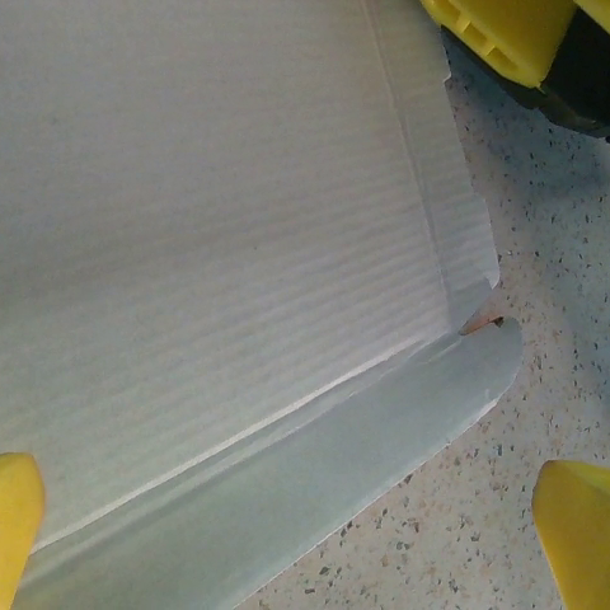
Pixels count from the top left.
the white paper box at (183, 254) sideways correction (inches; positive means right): -1.0
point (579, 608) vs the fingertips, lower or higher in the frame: lower
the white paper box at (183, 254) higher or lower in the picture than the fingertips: higher
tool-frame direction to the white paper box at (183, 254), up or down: up
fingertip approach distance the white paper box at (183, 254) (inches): 1.6
